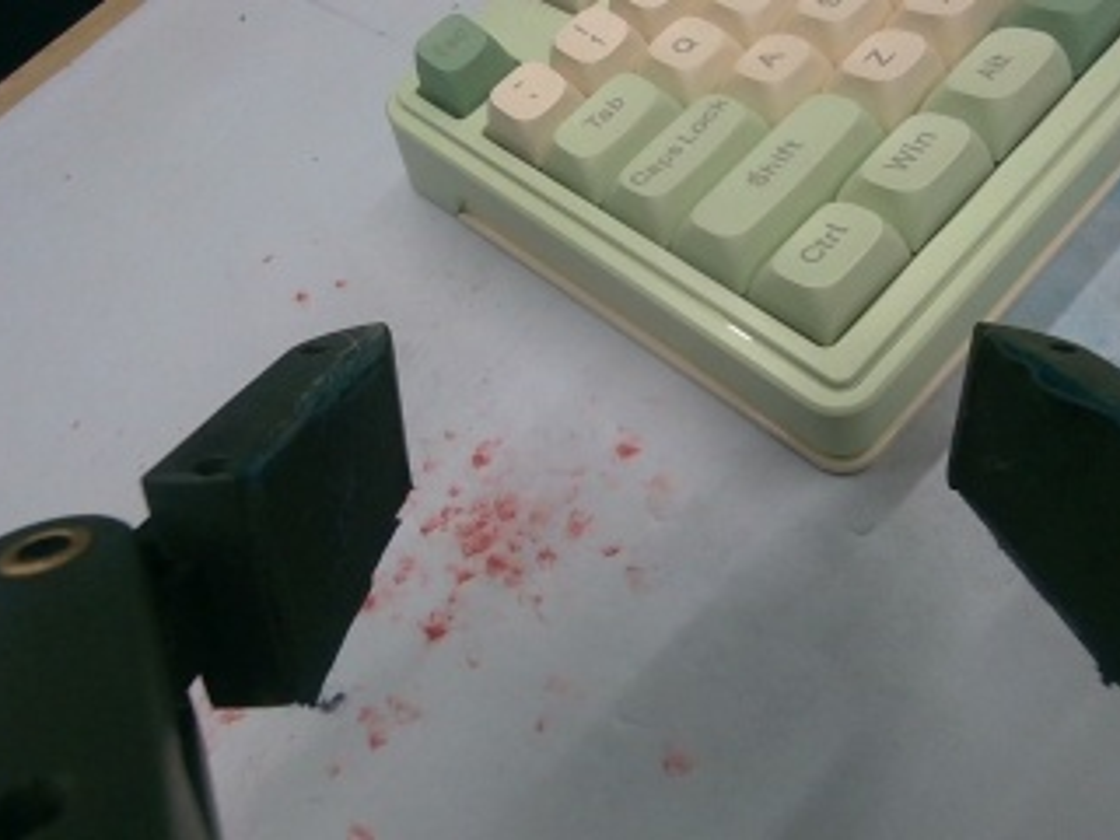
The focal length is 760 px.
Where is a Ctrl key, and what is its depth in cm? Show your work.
Position in the image: (834, 267)
Edges: (785, 320), (876, 219)
Size in pixels = √((876 - 785)² + (320 - 219)²) = 136 px
Actual size ≈ 2.2 cm
Depth = focal length × actual size / size in pixels = 760 × 2.2 / 136 = 12.3 cm
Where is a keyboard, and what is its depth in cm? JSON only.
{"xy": [792, 176], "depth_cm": 13.2}
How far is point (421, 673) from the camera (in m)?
0.141
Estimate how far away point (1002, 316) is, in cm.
14.0
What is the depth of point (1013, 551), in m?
0.091
